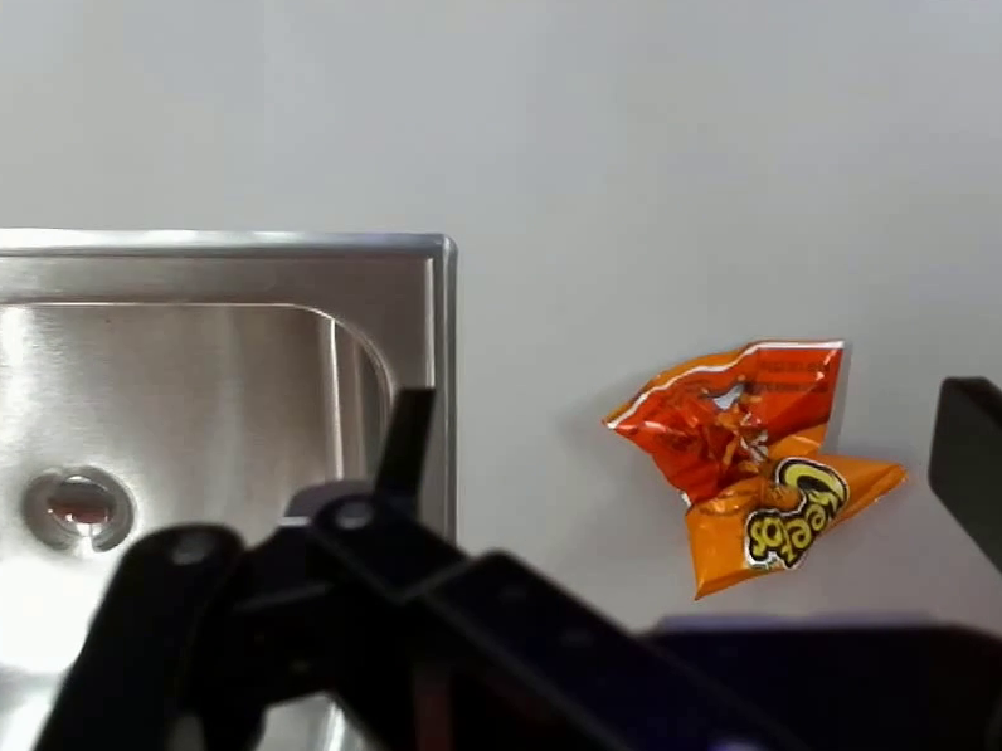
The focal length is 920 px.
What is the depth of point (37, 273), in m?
0.394
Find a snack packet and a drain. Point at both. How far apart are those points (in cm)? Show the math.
Snack packet: at (726, 417), depth ≈ 45.9 cm
Drain: at (78, 502), depth ≈ 58.1 cm
Offset across the image ≈ 38.5 cm
Depth offset = 58.1 - 45.9 = 12.2 cm
Distance = √(offset across the image² + depth offset²) = √(38.5² + 12.2²) = 40.4 cm
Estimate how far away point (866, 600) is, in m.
0.507
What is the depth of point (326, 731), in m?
0.528
